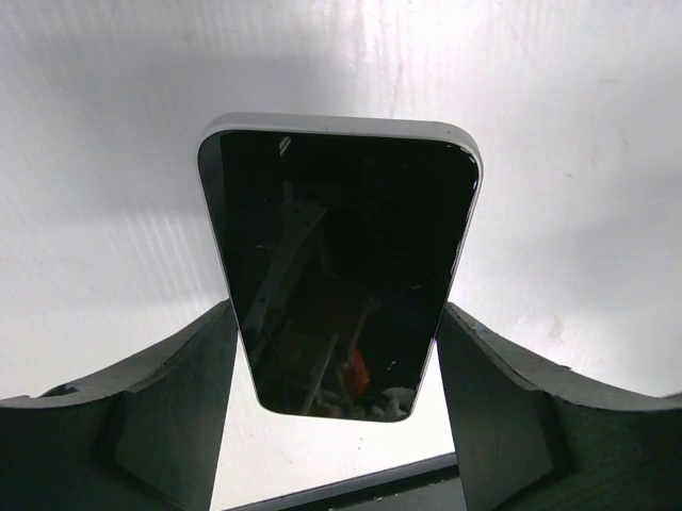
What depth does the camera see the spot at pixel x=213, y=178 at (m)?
0.105
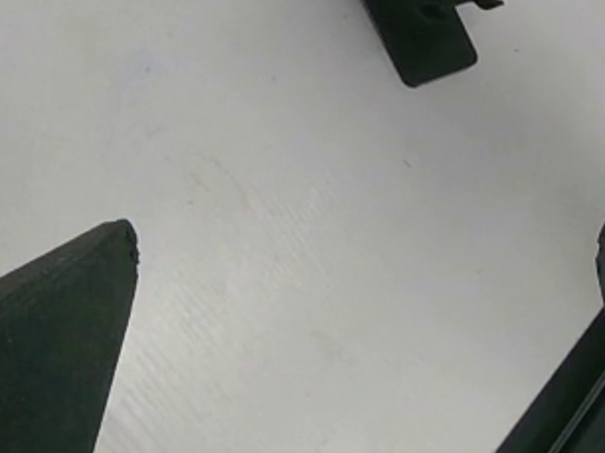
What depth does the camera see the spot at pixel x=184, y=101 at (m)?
0.442
